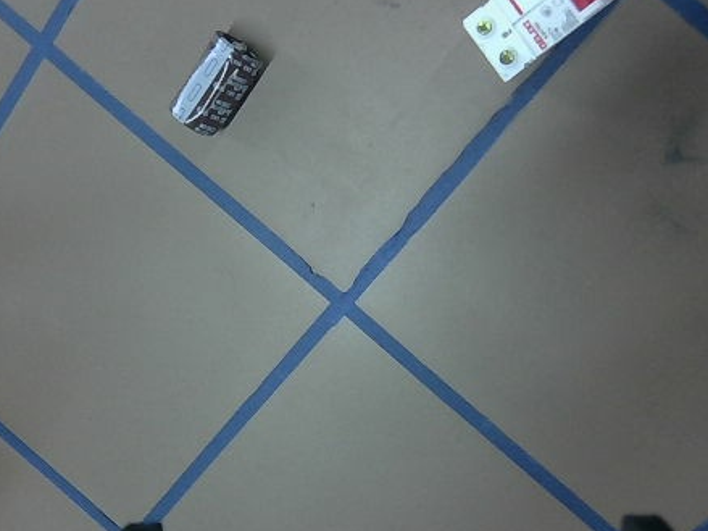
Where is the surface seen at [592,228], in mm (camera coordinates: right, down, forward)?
(129, -20, 409)

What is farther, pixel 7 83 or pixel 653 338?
pixel 7 83

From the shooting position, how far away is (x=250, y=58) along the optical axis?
403 mm

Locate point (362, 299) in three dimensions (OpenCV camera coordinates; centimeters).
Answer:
(0.5, 2.0, 44.3)

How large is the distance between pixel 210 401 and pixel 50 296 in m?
0.126

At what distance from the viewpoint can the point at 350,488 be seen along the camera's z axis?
473 mm

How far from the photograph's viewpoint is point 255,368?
0.467 meters

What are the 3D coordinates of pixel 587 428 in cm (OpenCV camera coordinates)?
(13.5, 9.4, 43.5)

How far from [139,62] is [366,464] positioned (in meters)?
0.280

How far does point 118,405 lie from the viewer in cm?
49.3

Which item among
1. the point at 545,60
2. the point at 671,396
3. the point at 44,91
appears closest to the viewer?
the point at 545,60

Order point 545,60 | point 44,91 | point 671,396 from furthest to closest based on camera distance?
point 44,91 → point 671,396 → point 545,60

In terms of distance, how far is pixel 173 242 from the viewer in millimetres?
458

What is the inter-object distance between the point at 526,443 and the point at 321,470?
0.422 feet

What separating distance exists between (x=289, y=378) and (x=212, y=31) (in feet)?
0.696

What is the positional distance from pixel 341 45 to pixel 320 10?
0.022 metres

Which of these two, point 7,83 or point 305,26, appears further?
point 7,83

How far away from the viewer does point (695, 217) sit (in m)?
0.397

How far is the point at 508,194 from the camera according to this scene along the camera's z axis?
413 mm

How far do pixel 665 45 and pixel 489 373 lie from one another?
0.199 meters

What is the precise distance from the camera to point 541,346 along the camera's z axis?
0.429 metres

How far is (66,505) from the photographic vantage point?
52.1cm

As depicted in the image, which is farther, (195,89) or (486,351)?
(486,351)
